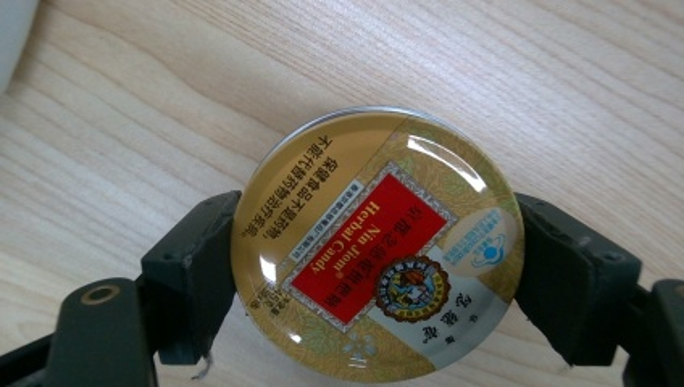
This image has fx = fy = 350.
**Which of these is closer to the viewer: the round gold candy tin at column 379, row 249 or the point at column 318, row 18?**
round gold candy tin at column 379, row 249

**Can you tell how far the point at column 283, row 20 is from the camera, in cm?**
10

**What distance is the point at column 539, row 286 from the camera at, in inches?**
3

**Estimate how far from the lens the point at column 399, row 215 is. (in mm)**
77

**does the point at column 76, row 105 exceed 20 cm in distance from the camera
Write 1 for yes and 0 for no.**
0

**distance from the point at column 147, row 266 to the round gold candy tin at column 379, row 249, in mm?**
47

